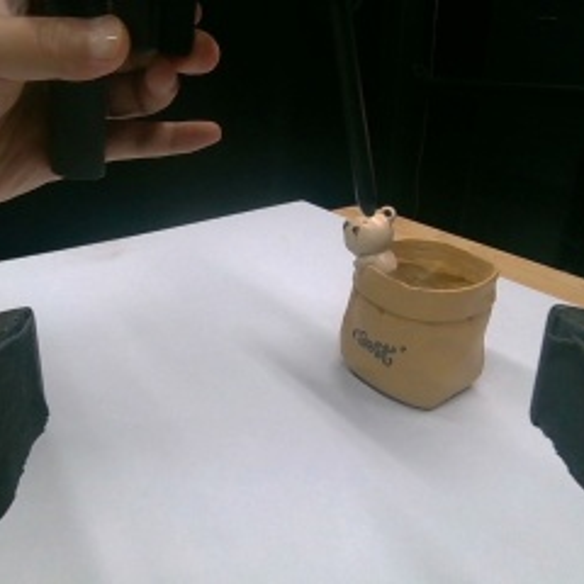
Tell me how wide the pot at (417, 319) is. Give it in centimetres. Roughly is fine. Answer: For the pot at (417, 319), the width is 8 centimetres.
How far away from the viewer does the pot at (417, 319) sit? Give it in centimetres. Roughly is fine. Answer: The camera is separated from the pot at (417, 319) by 28 centimetres.
